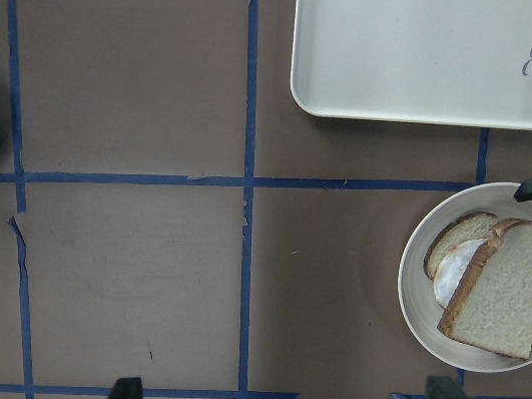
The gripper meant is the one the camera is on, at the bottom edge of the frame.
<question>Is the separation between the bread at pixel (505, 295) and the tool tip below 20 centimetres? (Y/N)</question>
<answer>N</answer>
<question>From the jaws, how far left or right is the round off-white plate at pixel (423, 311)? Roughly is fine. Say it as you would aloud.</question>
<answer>Right: seventeen centimetres</answer>
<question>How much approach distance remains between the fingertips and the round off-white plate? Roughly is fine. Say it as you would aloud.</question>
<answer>Thirty-three centimetres</answer>
